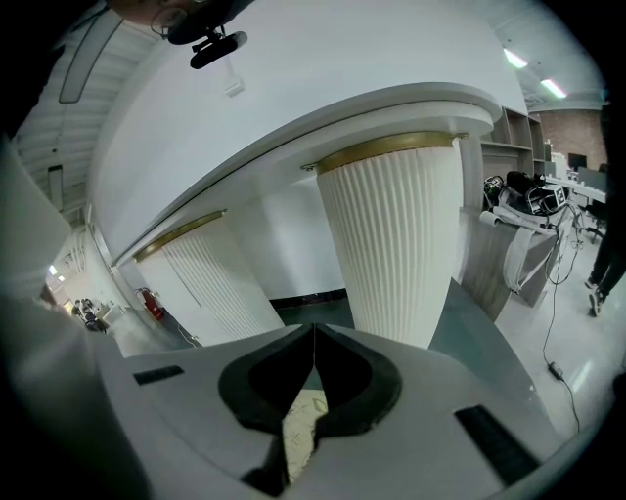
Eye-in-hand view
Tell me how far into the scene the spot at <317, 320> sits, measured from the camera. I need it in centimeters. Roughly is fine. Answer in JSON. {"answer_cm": 82}
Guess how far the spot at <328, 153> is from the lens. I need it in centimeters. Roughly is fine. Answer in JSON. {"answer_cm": 19}
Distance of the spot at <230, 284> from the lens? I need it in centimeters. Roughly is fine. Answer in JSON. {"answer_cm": 48}
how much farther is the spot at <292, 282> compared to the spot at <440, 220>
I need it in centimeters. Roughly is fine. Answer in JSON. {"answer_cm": 70}
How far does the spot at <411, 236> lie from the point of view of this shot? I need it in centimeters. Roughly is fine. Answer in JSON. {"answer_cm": 20}
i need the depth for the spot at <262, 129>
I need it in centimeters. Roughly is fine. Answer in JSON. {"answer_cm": 12}
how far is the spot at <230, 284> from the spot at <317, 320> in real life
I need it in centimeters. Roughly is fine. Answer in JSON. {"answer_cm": 55}
